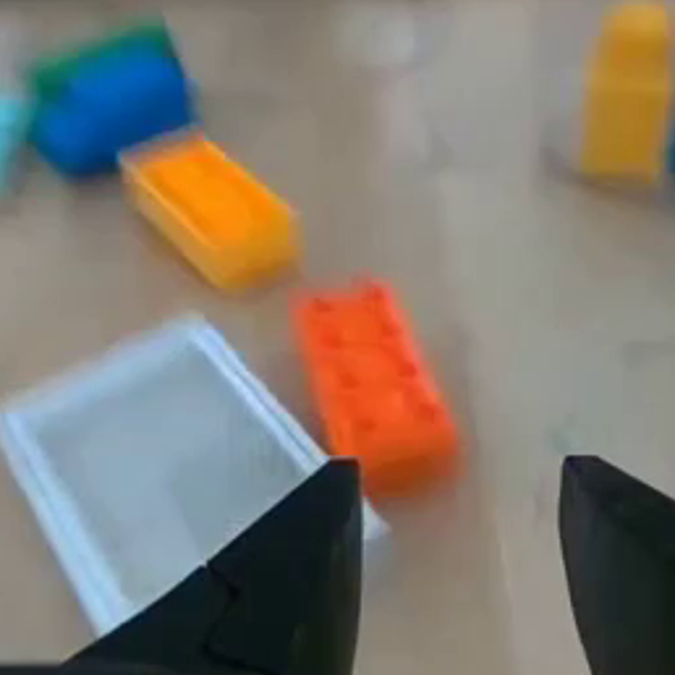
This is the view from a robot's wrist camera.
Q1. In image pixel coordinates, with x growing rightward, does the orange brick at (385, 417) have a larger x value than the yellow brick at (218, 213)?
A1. yes

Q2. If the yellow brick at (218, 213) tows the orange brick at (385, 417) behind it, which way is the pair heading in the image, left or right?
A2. left

